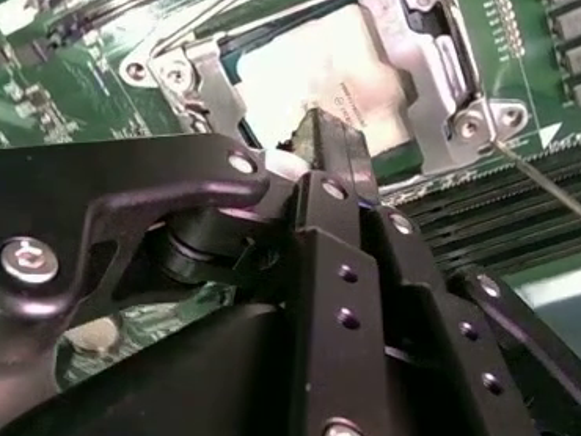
Estimate the distance from the camera to the spot at <529, 231>. Roughly is fine.

About 20 cm.

What's the range from the camera to the spot at <124, 10>? Roughly is fine.

About 17 cm.

What is the depth value of the spot at <561, 154>? Roughly is fine.

About 19 cm.

Looking at this photo, what's the depth of the spot at <209, 204>? Roughly is fine.

About 11 cm.

